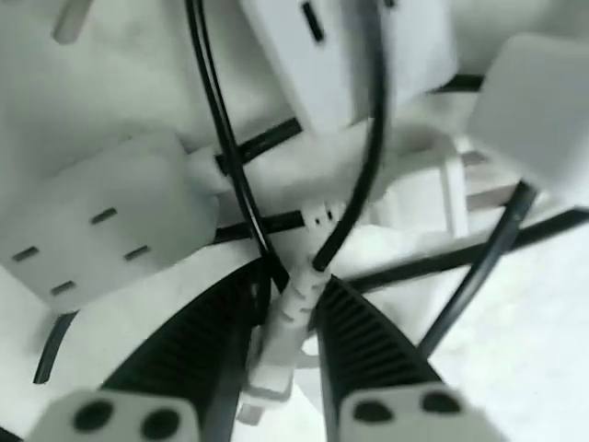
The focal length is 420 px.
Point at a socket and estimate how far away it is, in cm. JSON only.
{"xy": [101, 230], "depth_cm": 10.0}
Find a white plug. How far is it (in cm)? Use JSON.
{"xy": [277, 355], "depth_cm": 11.3}
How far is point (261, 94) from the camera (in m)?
0.10
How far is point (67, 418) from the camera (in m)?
0.07
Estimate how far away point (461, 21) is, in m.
0.09
